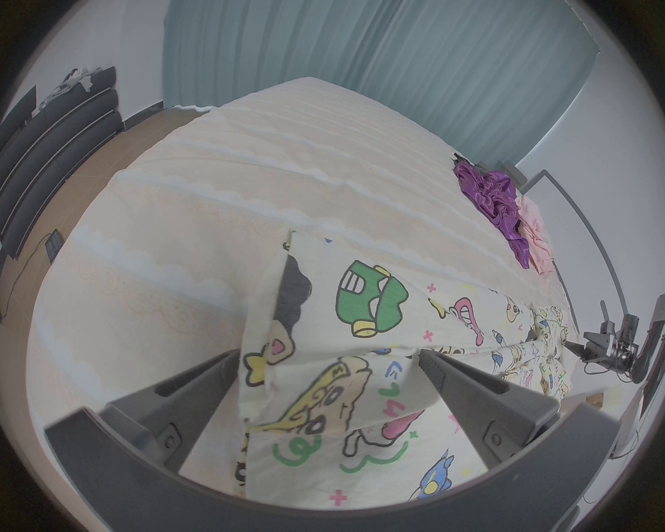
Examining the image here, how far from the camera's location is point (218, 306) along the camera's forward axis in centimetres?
8.7

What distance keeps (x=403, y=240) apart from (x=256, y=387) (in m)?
0.166

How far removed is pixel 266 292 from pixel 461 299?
17.3 centimetres

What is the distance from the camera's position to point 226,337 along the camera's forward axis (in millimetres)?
81

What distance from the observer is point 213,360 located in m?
0.066

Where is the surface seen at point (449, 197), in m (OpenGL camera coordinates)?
(0.227, 0.132, -0.295)

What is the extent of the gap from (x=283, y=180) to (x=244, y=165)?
45mm

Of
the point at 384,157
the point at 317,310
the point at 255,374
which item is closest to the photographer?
the point at 255,374

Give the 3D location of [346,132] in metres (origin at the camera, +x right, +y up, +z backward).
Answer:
(0.030, 0.250, -0.288)

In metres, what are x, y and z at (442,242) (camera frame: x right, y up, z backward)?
(0.135, 0.029, -0.197)

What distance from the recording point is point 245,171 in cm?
14.8

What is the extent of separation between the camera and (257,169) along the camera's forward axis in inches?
6.08

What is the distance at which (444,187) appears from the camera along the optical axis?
31.6 cm

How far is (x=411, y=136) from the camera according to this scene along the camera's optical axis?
499 mm

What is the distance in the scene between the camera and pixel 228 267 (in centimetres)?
10.0

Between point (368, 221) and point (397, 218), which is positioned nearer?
point (368, 221)

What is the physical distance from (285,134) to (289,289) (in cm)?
22.7

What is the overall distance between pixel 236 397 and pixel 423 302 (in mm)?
137

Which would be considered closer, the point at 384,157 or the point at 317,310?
the point at 317,310

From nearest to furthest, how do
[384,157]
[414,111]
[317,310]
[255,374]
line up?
[255,374] < [317,310] < [384,157] < [414,111]

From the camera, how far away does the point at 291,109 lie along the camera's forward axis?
0.916 feet

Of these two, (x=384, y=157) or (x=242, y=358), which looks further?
(x=384, y=157)

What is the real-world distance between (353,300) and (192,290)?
0.095 metres
